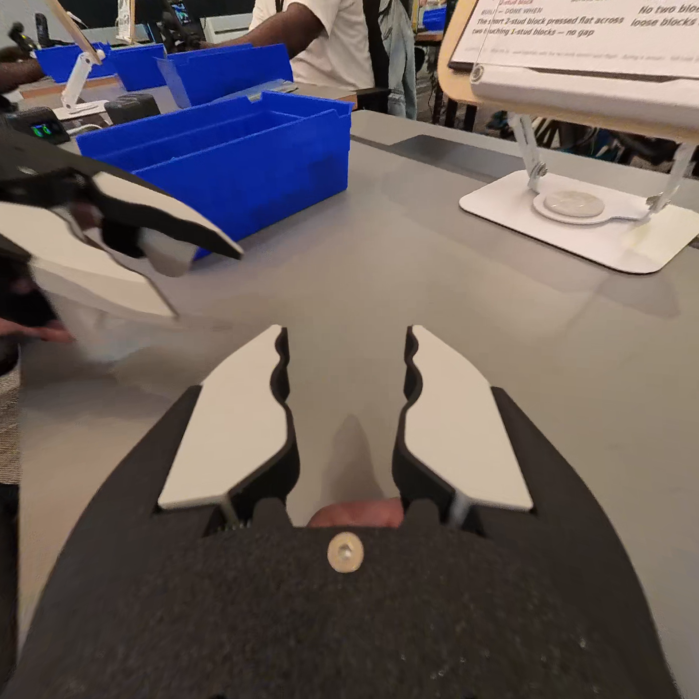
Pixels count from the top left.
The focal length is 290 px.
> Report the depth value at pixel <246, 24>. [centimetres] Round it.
305 cm
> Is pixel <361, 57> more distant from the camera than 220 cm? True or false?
False
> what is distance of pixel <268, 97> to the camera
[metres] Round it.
0.47 m
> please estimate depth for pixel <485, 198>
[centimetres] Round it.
39 cm
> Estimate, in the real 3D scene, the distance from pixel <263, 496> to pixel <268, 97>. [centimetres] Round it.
60 cm
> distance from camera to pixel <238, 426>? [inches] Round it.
3 in
